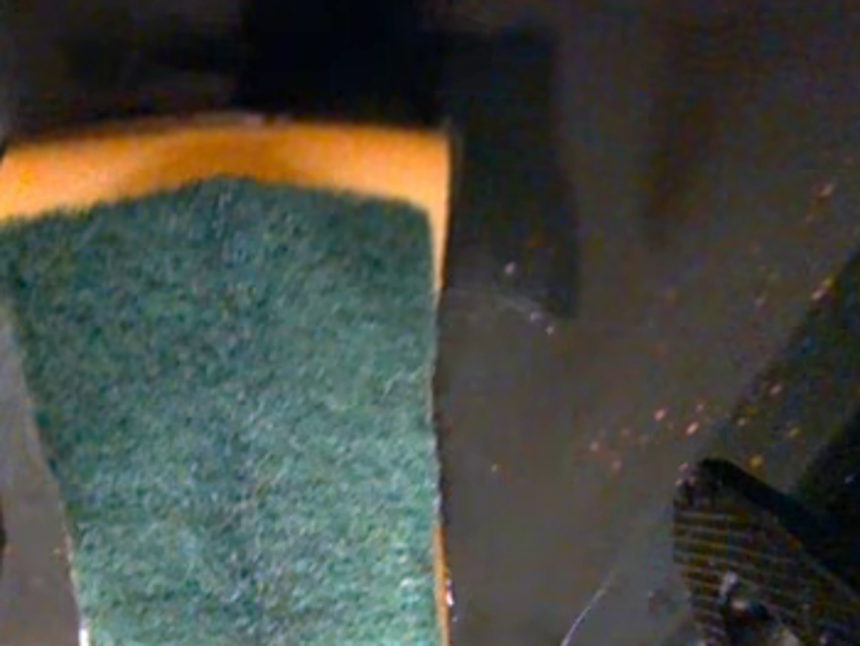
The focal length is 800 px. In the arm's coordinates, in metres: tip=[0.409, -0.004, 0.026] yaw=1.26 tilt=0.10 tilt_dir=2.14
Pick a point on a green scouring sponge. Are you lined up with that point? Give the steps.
Green scouring sponge: pixel (222, 300)
Spot straight below the gripper: (324, 361)
Offset right in the image: about -0.013 m
Offset up in the image: about 0.023 m
Image right, in the arm's axes = (cos(yaw), sin(yaw)) = (cos(1.26), sin(1.26)) = (0.306, 0.952)
Image up, in the arm's axes = (-sin(yaw), cos(yaw)) = (-0.952, 0.306)
Move = offset right * image right + offset up * image up = -0.013 * (0.306, 0.952) + 0.023 * (-0.952, 0.306) = (-0.026, -0.005) m
New position = tip + move = (0.409, -0.004) + (-0.026, -0.005) = (0.383, -0.009) m
Distance to move = sqrt((-0.026)^2 + (-0.005)^2) = 0.026 m
Lined up (within 0.02 m)? 0.026 >= 0.02, so no
